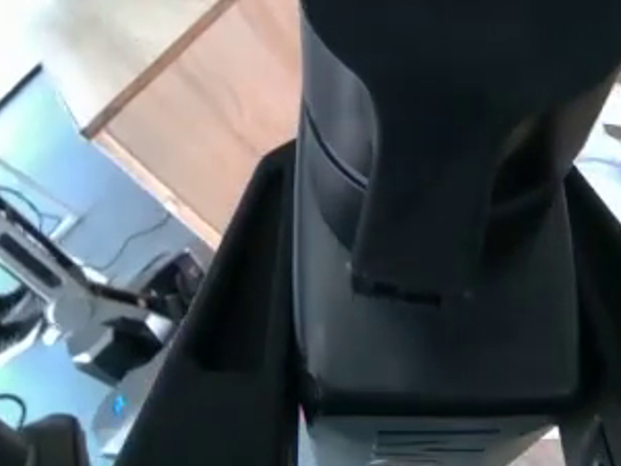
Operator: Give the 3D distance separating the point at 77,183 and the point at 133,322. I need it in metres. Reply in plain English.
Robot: The Euclidean distance from the point at 77,183 to the point at 133,322 measures 1.697 metres.
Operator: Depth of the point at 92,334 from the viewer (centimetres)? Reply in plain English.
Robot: Seen from the camera, the point at 92,334 lies at a depth of 188.3 centimetres.
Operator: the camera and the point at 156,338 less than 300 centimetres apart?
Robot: Yes.
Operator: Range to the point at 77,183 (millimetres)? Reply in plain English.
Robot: The depth of the point at 77,183 is 3387 millimetres.
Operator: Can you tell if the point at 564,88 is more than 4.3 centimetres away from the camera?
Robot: Yes.
